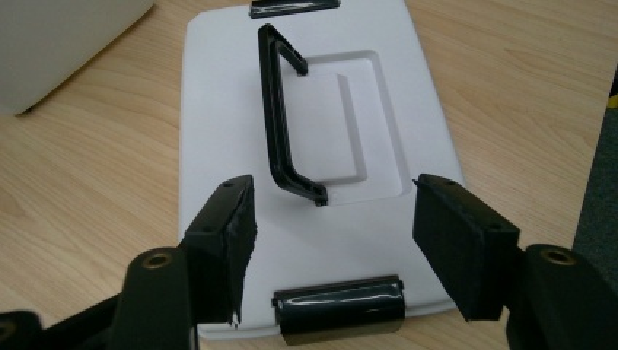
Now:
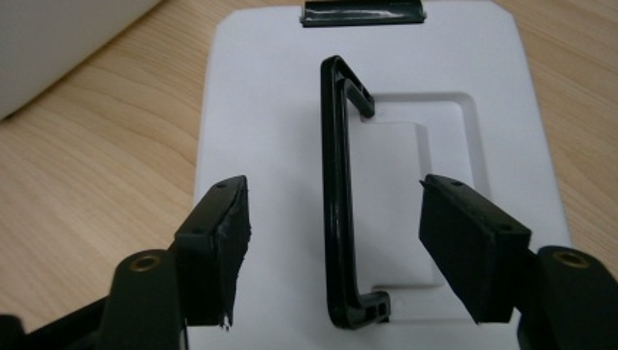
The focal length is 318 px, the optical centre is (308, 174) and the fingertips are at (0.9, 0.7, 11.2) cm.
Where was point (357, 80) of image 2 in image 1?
[288, 44]
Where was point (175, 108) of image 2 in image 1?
[161, 90]
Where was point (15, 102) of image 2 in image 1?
[32, 99]
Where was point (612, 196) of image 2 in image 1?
[491, 115]
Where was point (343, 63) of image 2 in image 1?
[274, 29]
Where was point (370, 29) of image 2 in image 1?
[300, 15]
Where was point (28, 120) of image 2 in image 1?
[45, 111]
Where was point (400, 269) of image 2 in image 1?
[331, 168]
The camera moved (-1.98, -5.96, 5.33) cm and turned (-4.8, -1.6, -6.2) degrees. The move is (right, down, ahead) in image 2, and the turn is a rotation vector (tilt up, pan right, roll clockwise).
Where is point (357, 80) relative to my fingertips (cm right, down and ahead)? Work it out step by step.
Same point in image 1: (288, 44)
Lens distortion: small
With the camera's turn undone = (288, 44) rotated by (4.8, 1.6, 6.2) degrees = (312, 11)
Disparity in y = 11 − 80 = -69 px
Pixels from centre = 11 − 174 = -163 px
Depth = (focal length × move down − pixels from centre × move ahead) ÷ disparity = (318 × (-5.96) − (-163) × 5.33) ÷ (-69) = (-1895.28 − (-868.79)) ÷ (-69) = -1026.49 ÷ (-69) = 14.9 cm
Right of the camera = (x − centre x) × depth ÷ focal length = (357 − 308) × 14.9 ÷ 318 = 2.3 cm
Down from the camera = (y − centre y) × depth ÷ focal length = (80 − 174) × 14.9 ÷ 318 = -4.4 cm
From the fingertips = (right, down, depth) − fingertips = (2.3, -4.4, 14.9) − (0.9, 0.7, 11.2) = (1.4, -5.1, 3.7) cm
Between the fingers? no
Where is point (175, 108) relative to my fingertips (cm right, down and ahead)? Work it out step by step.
Same point in image 1: (161, 90)
Lens distortion: small
With the camera's turn undone = (161, 90) rotated by (4.8, 1.6, 6.2) degrees = (179, 47)
Disparity in y = 47 − 108 = -61 px
Pixels from centre = 47 − 174 = -127 px
Depth = (focal length × move down − pixels from centre × move ahead) ÷ disparity = (318 × (-5.96) − (-127) × 5.33) ÷ (-61) = (-1895.28 − (-676.91)) ÷ (-61) = -1218.37 ÷ (-61) = 20.0 cm
Right of the camera = (x − centre x) × depth ÷ focal length = (175 − 308) × 20.0 ÷ 318 = -8.4 cm
Down from the camera = (y − centre y) × depth ÷ focal length = (108 − 174) × 20.0 ÷ 318 = -4.2 cm
From the fingertips = (right, down, depth) − fingertips = (-8.4, -4.2, 20.0) − (0.9, 0.7, 11.2) = (-9.3, -4.9, 8.8) cm
Between the fingers? no
